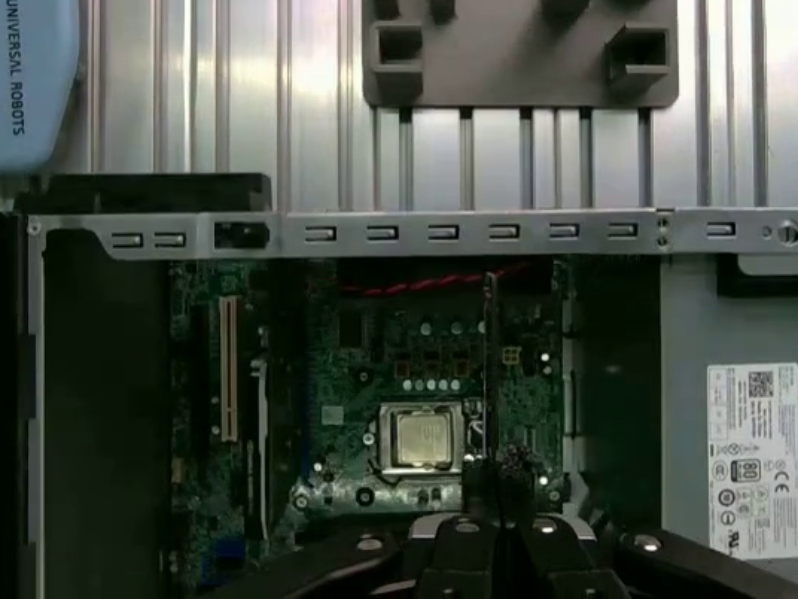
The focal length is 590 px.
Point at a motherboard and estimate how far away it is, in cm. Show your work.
Location: (298, 438)
Edges: (171, 428), (563, 428)
Span in the image = 563 − 171 = 392 px
Real span ≈ 24.3 cm
Depth = focal length × real span / span in the image = 590 × 24.3 / 392 = 36.6 cm
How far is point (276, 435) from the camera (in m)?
0.301
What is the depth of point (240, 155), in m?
0.379
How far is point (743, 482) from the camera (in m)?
0.232
